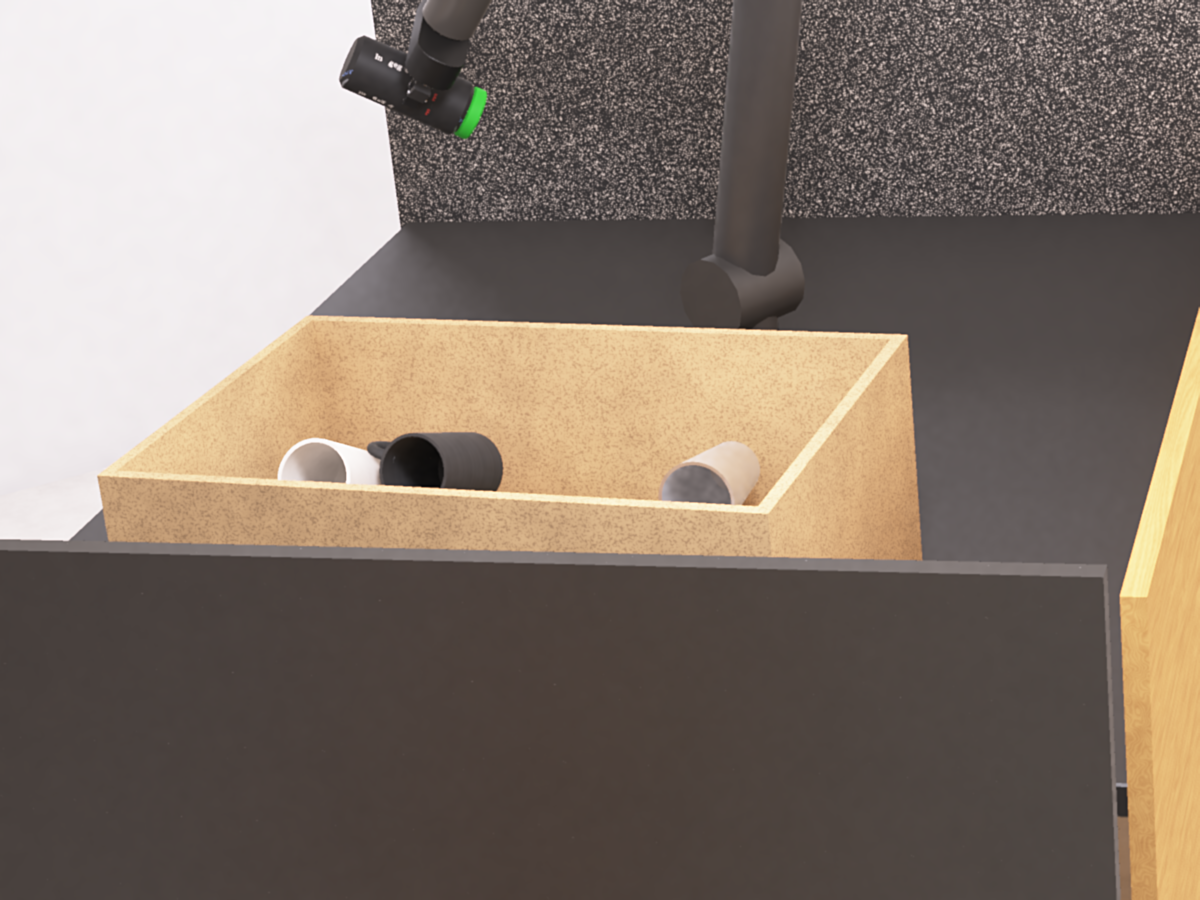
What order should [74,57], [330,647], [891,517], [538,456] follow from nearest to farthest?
1. [330,647]
2. [891,517]
3. [538,456]
4. [74,57]

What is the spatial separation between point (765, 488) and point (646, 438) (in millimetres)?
121

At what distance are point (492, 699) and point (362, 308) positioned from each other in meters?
1.479

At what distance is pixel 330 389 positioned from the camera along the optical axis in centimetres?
282.0

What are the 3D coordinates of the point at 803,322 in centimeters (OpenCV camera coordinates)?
(23.1, -14.5, 330.6)

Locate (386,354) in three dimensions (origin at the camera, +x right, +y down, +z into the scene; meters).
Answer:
(-0.204, -0.091, 2.781)

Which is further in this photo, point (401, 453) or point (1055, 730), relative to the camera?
point (401, 453)

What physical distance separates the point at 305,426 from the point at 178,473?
0.242 meters

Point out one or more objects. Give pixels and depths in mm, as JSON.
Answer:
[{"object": "jar", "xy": [390, 88], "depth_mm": 3122}]

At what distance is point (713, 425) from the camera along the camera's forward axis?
2682mm

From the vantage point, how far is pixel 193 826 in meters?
2.211

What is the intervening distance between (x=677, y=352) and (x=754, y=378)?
0.076 m

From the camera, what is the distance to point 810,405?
8.655 ft

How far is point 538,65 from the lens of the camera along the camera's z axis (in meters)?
3.693

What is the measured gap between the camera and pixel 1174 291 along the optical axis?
3.277 m

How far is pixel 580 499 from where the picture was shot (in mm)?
2313

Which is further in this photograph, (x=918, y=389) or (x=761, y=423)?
(x=918, y=389)

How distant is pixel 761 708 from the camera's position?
6.673 feet
